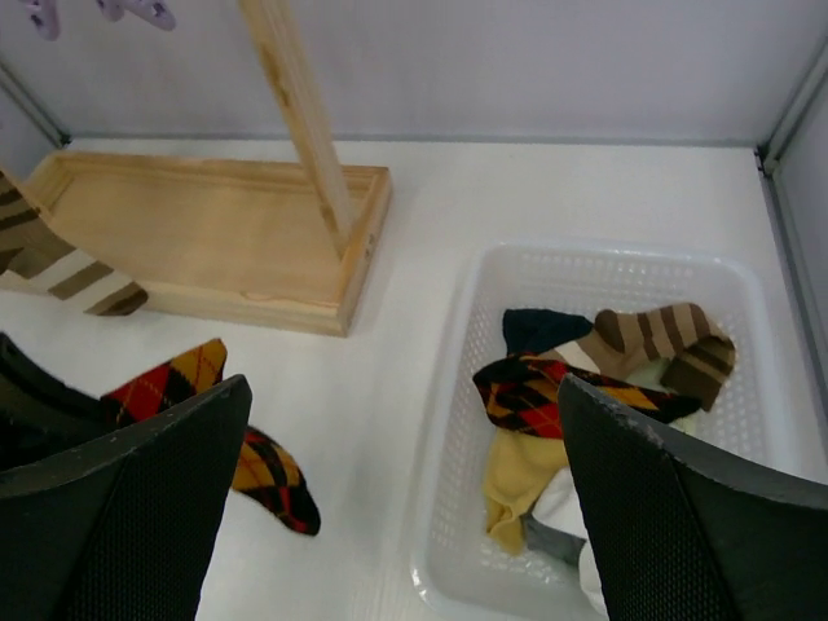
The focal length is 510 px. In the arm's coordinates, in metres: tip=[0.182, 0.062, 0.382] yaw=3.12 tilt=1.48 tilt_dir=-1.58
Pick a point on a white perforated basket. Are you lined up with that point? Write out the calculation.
White perforated basket: pixel (463, 576)
Going straight down, the gripper lands at: (458, 563)
Gap right in the picture ~ 0.004 m
Gap up in the picture ~ -0.009 m
Picture right, in the arm's axes = (cos(yaw), sin(yaw)) = (cos(3.12), sin(3.12)) = (-1.000, 0.022)
Picture up, in the arm's axes = (-sin(yaw), cos(yaw)) = (-0.022, -1.000)
Move = gap right * picture right + gap up * picture up = 0.004 * (-1.000, 0.022) + (-0.009) * (-0.022, -1.000) = (-0.004, 0.009) m
New position = tip + move = (0.182, 0.062) + (-0.004, 0.009) = (0.178, 0.071) m
Length of the move = sqrt((-0.004)**2 + 0.009**2) = 0.010 m
Lined up (within 0.02 m)? 0.010 < 0.02, so yes
